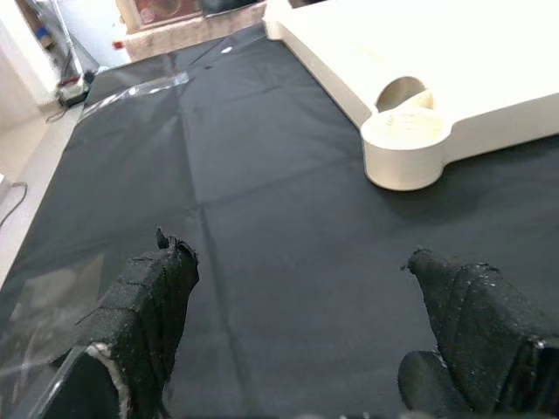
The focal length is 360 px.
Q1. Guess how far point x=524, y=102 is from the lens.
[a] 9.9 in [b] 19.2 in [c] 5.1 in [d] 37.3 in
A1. [a] 9.9 in

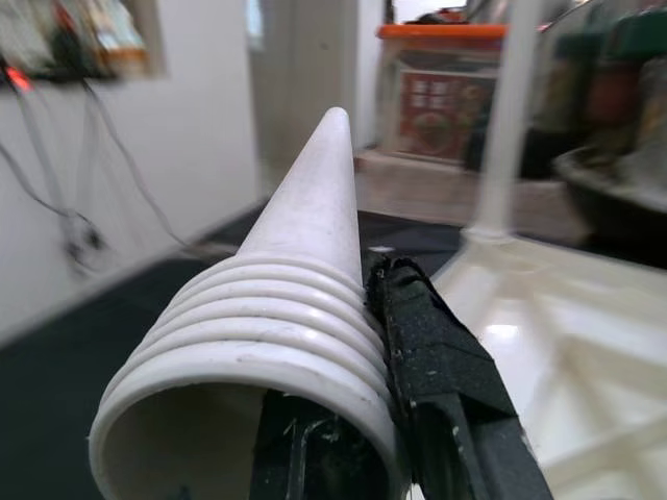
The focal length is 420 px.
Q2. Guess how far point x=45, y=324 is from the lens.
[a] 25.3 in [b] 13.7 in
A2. [b] 13.7 in

